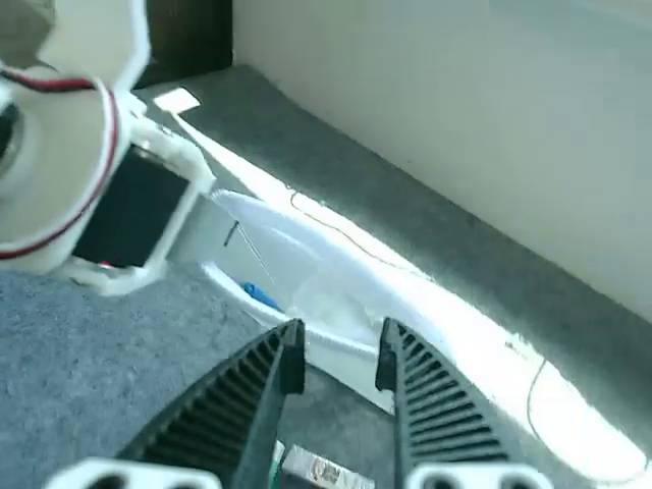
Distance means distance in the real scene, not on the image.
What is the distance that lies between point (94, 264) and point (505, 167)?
432mm

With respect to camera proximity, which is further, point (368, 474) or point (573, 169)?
point (573, 169)

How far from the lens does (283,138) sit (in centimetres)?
59.3

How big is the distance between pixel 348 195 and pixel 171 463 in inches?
18.12

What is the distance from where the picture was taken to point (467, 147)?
1.631 feet

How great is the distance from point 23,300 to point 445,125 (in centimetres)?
43.4

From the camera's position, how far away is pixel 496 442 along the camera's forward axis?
0.083m

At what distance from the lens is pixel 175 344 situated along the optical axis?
1.195ft

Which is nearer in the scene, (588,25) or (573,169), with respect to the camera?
(588,25)

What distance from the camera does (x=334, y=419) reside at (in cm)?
33.6

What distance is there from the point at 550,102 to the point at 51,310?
0.463m

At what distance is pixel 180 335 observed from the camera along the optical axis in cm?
37.0

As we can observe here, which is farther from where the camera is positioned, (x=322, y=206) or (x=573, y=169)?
(x=322, y=206)

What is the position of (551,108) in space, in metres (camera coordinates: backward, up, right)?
(-0.418, 0.124, 0.193)

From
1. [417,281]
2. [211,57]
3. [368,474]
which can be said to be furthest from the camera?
[211,57]

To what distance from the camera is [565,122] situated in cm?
41.4

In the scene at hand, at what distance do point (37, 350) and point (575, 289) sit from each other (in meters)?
0.478

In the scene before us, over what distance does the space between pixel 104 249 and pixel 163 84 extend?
1.972ft

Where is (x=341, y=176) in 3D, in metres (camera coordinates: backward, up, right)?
(-0.550, 0.082, 0.004)

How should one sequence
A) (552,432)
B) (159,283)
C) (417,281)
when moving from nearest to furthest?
(552,432) < (159,283) < (417,281)

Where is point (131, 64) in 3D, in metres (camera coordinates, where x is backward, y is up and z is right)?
(-0.117, 0.046, -0.052)

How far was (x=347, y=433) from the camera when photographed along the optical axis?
33.0 centimetres

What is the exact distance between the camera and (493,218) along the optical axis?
0.513m
